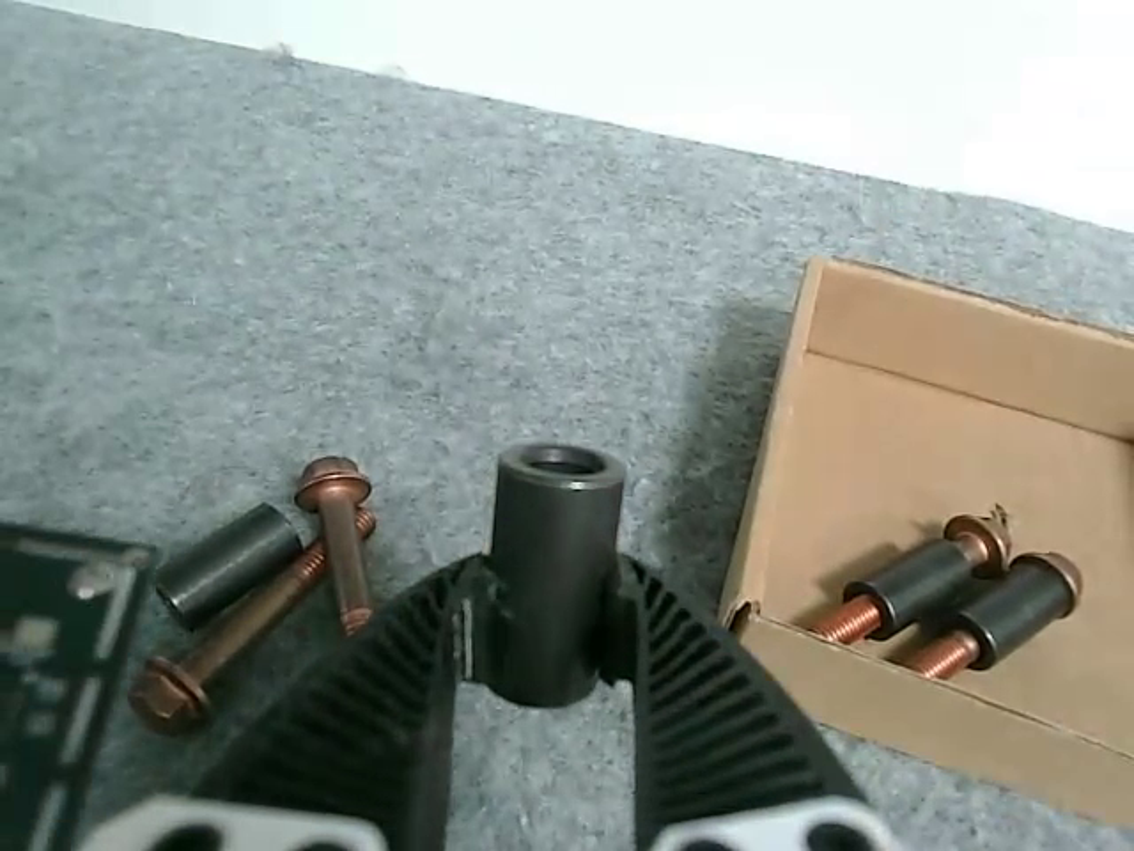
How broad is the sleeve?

1.9cm

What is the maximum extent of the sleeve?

4.2cm

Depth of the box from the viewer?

28.7cm

